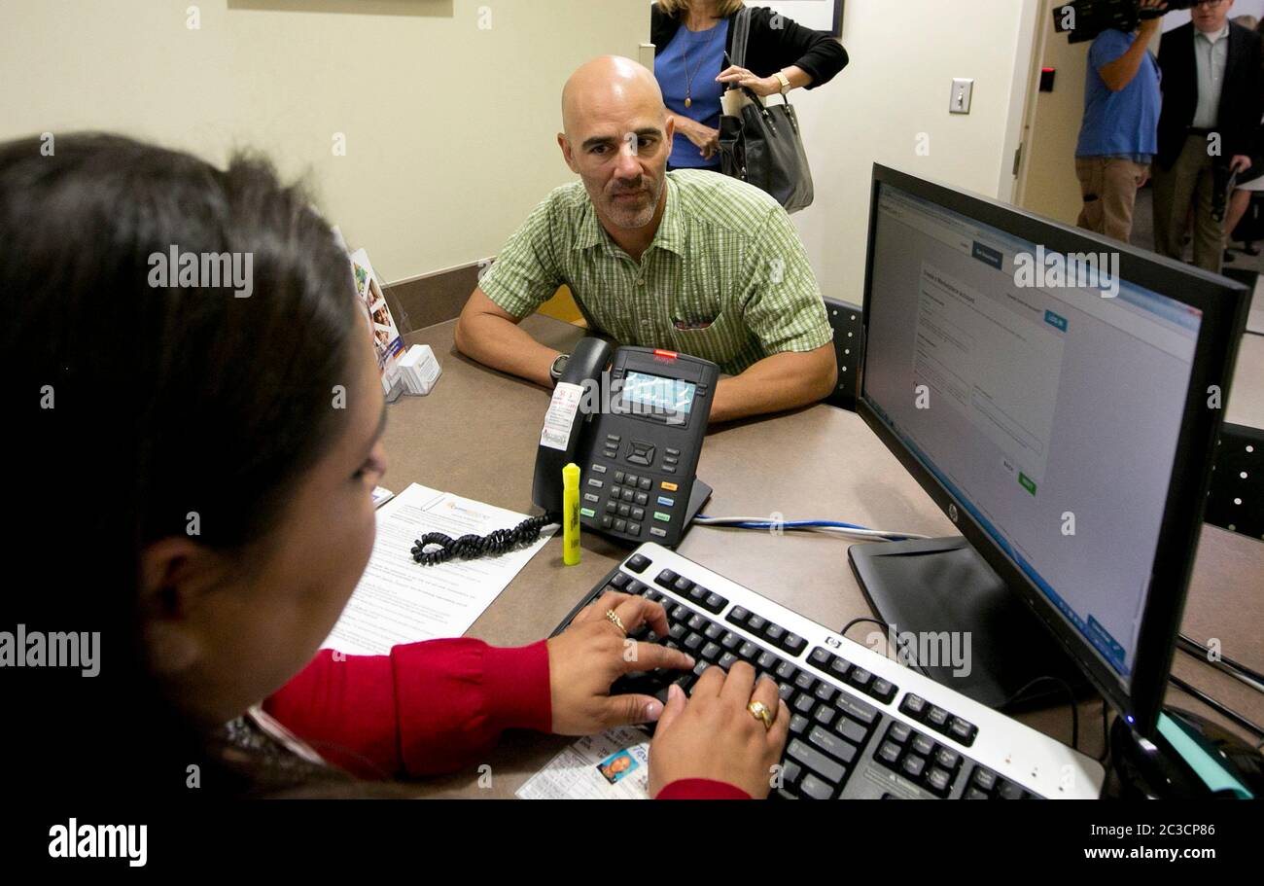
(1) What's the distance to the paper on desk located at (425,589) from the camera position?
Solution: about 76cm
(2) What's the distance to the computer monitor located at (1043,433) from the camera position?
Solution: about 61cm
(3) What's the distance to the black cable located at (478,543) from the camera position?
Solution: about 80cm
